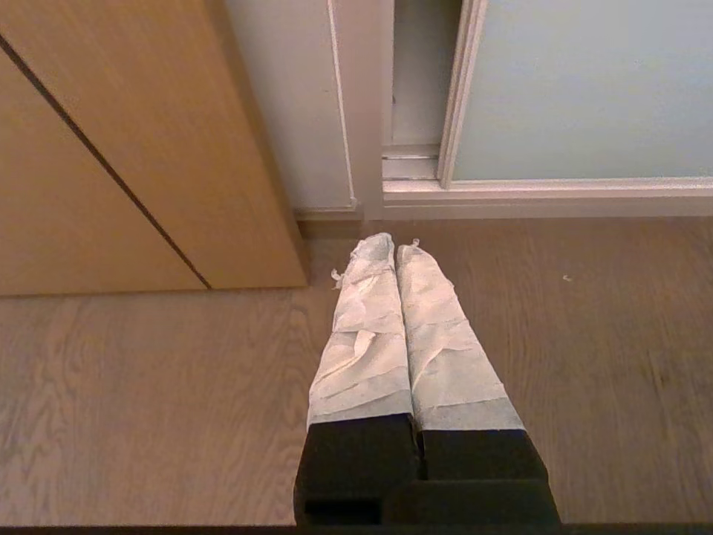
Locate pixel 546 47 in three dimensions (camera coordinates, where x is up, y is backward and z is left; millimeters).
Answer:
(247, -547, -213)

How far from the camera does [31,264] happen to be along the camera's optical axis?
0.685 m

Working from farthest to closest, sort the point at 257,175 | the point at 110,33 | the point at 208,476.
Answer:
the point at 208,476, the point at 257,175, the point at 110,33

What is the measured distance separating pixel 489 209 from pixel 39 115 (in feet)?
2.085

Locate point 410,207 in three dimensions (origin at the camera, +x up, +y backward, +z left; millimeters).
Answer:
(99, -807, -89)

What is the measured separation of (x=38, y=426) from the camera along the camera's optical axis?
0.722 m

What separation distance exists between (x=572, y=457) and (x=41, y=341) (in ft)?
2.738

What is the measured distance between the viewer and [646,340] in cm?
71.9

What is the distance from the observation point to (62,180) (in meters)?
0.508

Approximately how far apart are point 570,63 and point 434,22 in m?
0.166

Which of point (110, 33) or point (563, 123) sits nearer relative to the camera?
point (110, 33)

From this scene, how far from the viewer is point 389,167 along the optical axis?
794mm

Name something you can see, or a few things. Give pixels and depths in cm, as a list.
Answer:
- pale wood-grain floor (648,357): 70.8 cm
- silver bottom track (610,189): 76.6 cm
- light brown wooden side panel (53,141): 45.3 cm
- off-white wardrobe side wall (298,104): 58.5 cm

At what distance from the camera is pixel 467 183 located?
78.1cm

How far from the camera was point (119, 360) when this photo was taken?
2.499 feet

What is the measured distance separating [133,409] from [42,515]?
0.596ft

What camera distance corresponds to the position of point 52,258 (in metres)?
0.671

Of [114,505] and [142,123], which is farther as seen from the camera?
[114,505]
